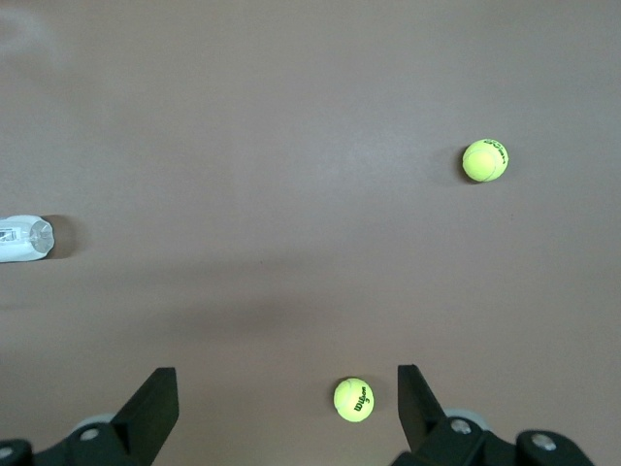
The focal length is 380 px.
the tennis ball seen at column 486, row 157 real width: 6 cm.
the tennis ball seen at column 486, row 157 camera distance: 57 cm.
